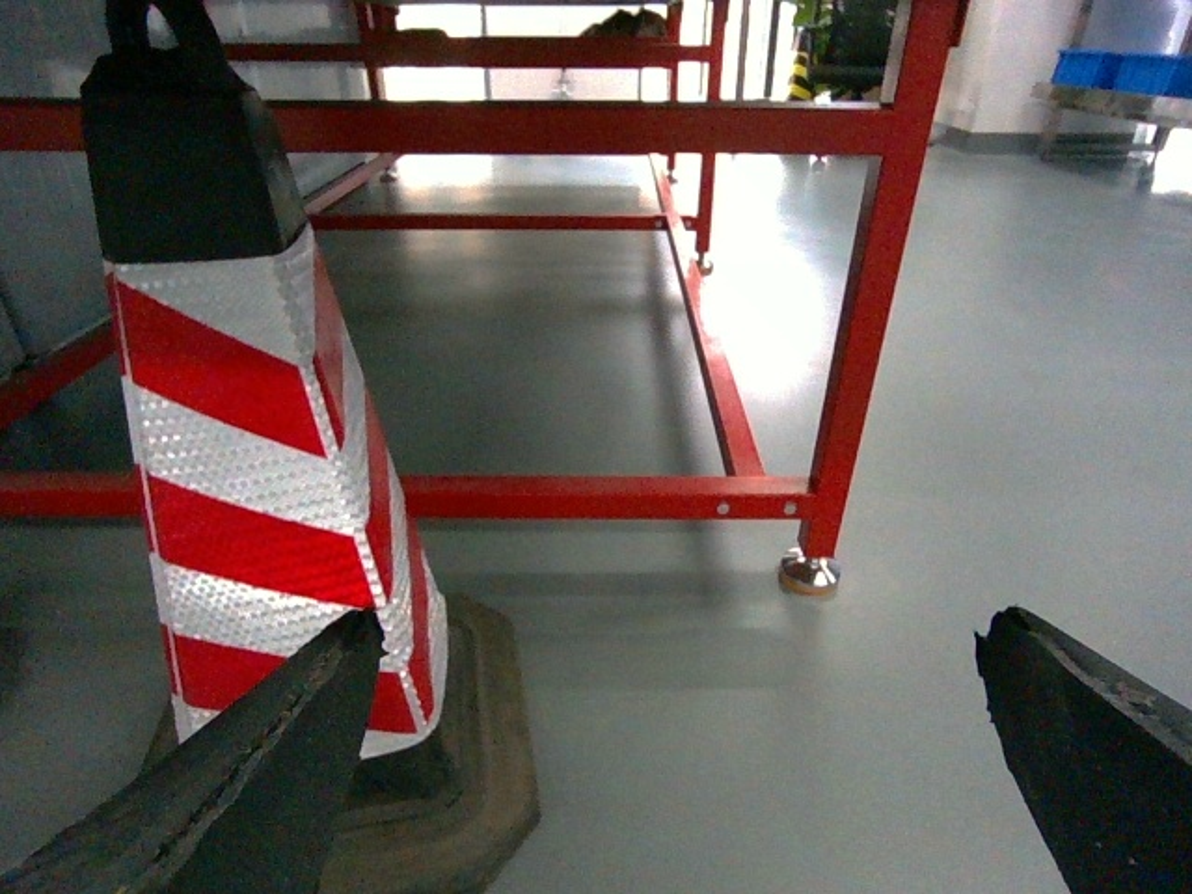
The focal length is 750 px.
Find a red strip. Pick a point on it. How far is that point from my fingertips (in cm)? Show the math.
Where the fingertips would meet: at (675, 632), depth ≈ 10.1 cm
Red strip: at (192, 364), depth ≈ 46.8 cm
Forward = object depth − fingertip depth = 46.8 − 10.1 = 36.7 cm
Right of the fingertips ≈ -27.0 cm
Down from the fingertips ≈ -8.5 cm
Distance = √(forward² + right² + down²) = √(36.7² + (-27.0)² + (-8.5)²) = 46.3 cm
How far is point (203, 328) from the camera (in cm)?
46.2
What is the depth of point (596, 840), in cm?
66.8
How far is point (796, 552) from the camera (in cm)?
96.8
